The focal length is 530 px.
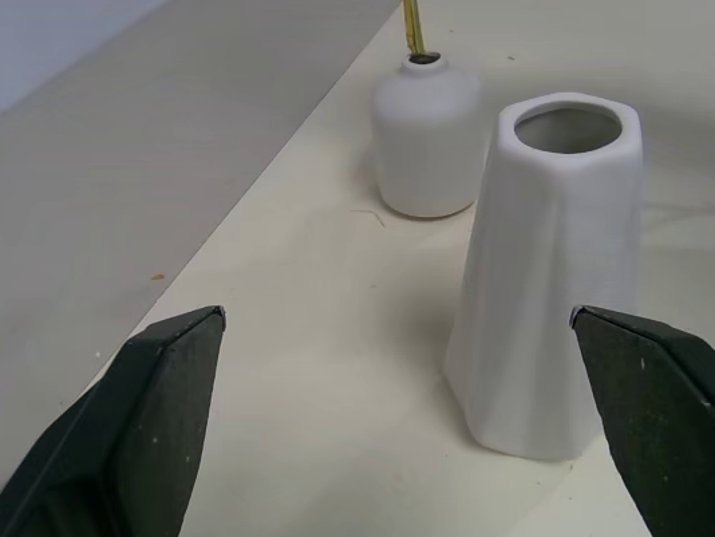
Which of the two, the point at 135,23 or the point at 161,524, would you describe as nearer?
the point at 161,524

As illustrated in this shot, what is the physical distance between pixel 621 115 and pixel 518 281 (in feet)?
0.185

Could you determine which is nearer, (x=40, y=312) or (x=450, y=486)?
(x=450, y=486)

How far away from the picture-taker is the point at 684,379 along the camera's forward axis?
0.071 m

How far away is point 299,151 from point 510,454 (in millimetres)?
301

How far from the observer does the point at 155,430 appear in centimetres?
6.7

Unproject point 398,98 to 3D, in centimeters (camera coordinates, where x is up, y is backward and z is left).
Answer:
(9.7, -30.5, -2.3)

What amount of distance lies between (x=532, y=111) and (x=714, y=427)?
0.122 m

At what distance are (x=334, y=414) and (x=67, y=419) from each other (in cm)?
20.1

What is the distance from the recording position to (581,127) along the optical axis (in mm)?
164

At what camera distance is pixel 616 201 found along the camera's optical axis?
0.154 m

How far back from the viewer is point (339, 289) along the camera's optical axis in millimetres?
319

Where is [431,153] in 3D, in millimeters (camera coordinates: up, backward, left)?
(68, -315, -44)

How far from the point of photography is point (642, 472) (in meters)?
0.080

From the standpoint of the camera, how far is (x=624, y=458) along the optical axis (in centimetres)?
8.5

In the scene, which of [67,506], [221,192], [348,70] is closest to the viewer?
[67,506]

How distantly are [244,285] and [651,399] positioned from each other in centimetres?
28.2

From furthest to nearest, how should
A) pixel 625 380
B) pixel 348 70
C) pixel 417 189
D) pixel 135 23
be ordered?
pixel 135 23, pixel 348 70, pixel 417 189, pixel 625 380

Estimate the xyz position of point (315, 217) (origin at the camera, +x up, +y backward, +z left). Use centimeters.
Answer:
(3.5, -37.5, 3.0)

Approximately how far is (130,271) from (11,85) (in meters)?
0.437

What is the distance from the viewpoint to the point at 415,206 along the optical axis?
34.1 cm

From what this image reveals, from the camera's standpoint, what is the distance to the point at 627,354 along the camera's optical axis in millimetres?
85
